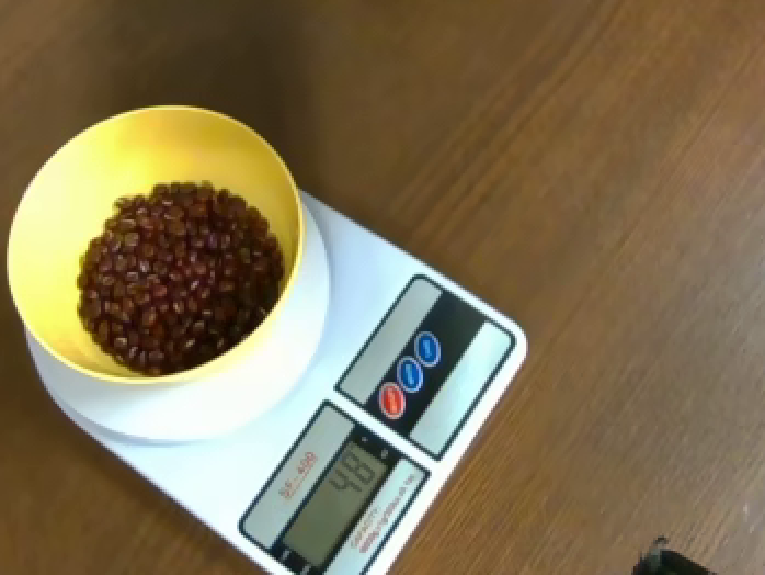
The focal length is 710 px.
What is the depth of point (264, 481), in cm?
30.8
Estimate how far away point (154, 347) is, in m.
0.304
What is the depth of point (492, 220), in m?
0.360
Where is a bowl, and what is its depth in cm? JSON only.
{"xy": [73, 194], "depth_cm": 31.0}
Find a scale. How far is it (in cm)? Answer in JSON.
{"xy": [354, 282], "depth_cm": 33.3}
